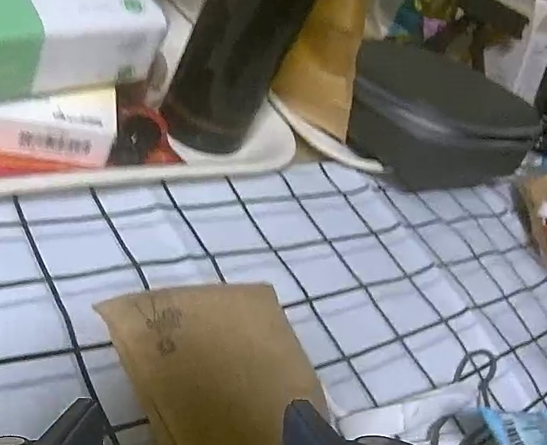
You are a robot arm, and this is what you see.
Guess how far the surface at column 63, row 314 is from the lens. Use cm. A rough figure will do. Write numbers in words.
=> twenty-five centimetres
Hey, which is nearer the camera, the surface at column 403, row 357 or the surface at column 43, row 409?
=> the surface at column 43, row 409
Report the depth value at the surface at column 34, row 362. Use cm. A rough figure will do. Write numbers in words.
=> twenty-three centimetres
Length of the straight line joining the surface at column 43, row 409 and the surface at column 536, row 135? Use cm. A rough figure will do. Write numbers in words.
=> forty-eight centimetres
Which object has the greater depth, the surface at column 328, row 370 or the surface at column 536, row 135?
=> the surface at column 536, row 135
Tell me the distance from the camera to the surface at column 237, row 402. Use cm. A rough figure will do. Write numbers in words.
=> twenty-four centimetres
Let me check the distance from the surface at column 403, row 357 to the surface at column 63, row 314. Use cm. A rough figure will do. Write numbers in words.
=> twenty centimetres
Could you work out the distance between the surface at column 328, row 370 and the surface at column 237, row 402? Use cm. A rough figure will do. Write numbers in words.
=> eight centimetres
